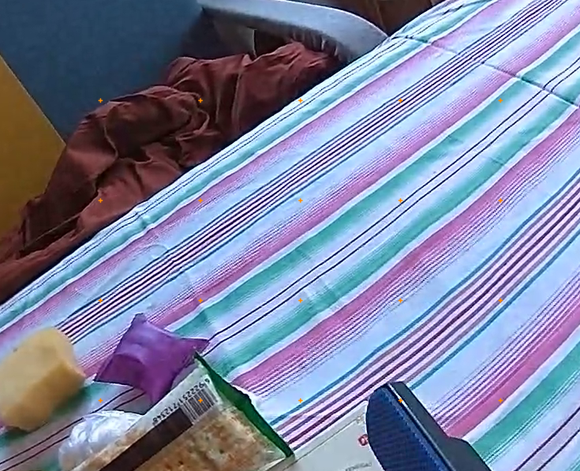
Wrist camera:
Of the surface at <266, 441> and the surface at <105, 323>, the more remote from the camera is the surface at <105, 323>.
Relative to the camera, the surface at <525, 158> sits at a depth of 0.314m.
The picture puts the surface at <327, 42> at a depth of 0.591m.
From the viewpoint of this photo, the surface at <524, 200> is 0.291m away.
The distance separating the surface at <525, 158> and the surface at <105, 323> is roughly 0.331m.
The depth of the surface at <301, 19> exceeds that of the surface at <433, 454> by 0.555m.
